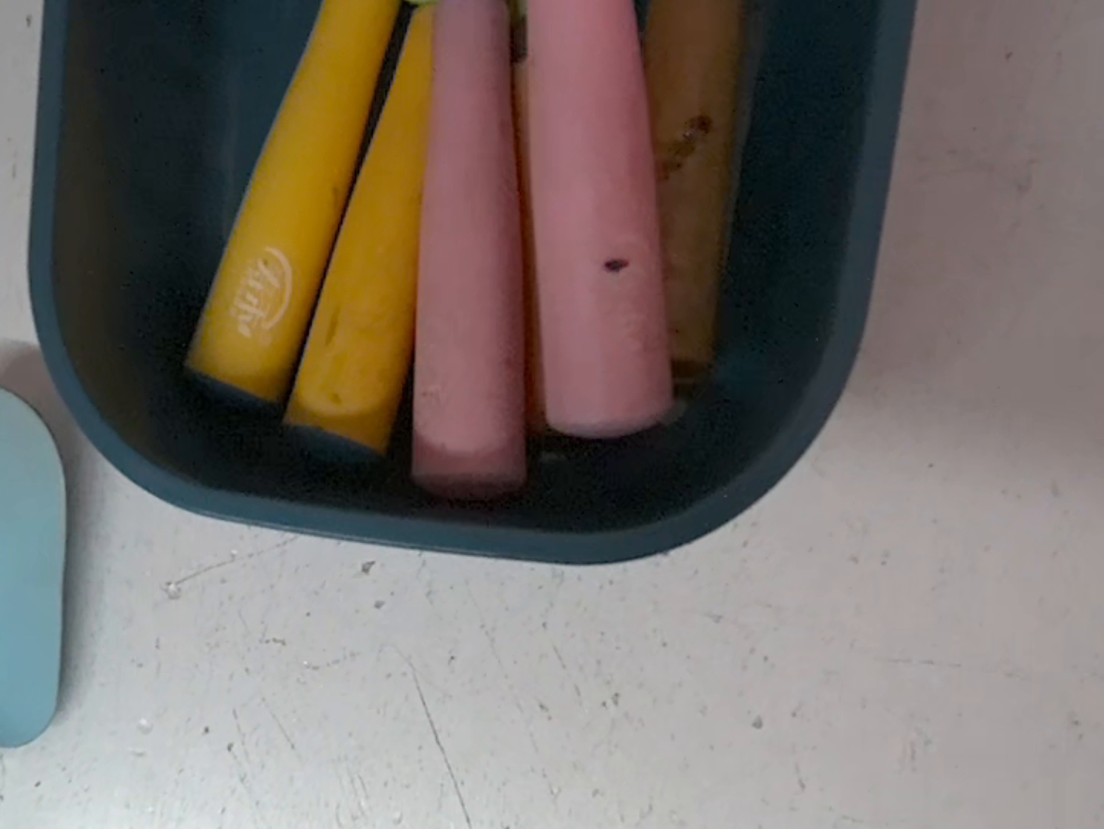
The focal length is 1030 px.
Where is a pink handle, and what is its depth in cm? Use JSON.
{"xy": [595, 222], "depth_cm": 19.6}
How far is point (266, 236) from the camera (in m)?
0.24
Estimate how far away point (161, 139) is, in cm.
24.6
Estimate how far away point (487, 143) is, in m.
0.22
